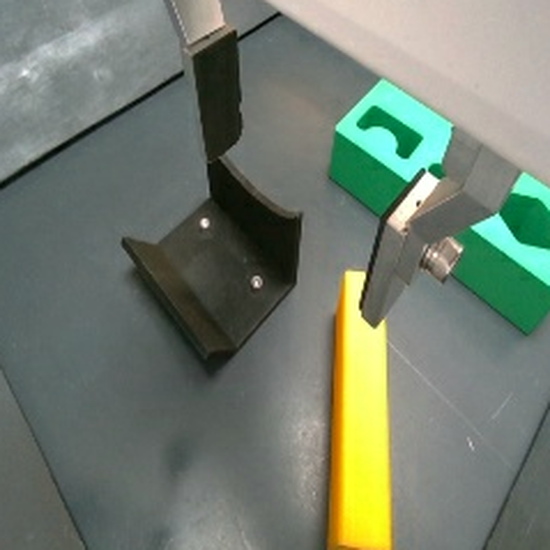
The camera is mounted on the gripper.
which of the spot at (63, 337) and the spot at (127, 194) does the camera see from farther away The spot at (127, 194)
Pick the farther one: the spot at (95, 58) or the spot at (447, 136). The spot at (95, 58)
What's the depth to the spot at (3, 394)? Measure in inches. 11 in
